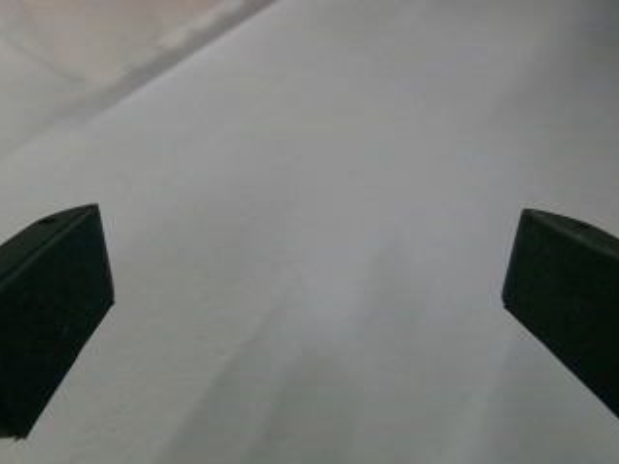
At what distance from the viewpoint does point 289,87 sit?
228 mm

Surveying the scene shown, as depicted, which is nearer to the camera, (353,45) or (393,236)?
(393,236)

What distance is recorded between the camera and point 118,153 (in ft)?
0.66

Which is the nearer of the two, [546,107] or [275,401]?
[275,401]

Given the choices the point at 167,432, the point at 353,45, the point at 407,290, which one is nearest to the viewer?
the point at 167,432

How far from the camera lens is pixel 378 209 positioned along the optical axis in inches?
7.02

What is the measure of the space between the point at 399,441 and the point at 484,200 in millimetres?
104

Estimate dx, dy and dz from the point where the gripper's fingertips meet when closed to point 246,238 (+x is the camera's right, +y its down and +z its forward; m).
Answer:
(-0.027, 0.001, 0.058)

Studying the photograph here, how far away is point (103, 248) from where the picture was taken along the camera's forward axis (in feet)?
0.29

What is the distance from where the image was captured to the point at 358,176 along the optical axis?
0.19 metres

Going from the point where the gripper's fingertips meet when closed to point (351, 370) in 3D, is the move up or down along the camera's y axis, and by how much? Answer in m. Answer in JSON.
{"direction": "down", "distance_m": 0.043}

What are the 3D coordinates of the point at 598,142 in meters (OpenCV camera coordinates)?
(0.131, -0.041, 0.199)

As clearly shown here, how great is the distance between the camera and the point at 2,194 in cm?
18.8

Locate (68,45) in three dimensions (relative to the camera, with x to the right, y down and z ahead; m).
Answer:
(-0.129, -0.100, 0.214)

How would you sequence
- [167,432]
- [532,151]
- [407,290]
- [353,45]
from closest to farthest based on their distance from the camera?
[167,432]
[407,290]
[532,151]
[353,45]

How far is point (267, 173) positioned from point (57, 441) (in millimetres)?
129

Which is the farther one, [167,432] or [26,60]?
[26,60]

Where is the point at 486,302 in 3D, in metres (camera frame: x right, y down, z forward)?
(0.062, 0.025, 0.153)

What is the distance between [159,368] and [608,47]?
0.28m

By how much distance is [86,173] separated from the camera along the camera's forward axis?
19.4 centimetres

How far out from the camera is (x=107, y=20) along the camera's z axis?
214 millimetres

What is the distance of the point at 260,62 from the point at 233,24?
0.162ft

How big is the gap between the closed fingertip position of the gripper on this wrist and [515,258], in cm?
4.7

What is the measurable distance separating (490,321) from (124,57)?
234 millimetres

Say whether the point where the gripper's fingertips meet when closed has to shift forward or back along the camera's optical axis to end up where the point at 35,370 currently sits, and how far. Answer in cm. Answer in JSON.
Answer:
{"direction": "back", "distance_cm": 4.5}

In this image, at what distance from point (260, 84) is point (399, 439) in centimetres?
18.5

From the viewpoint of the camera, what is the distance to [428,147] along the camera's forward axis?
199 mm
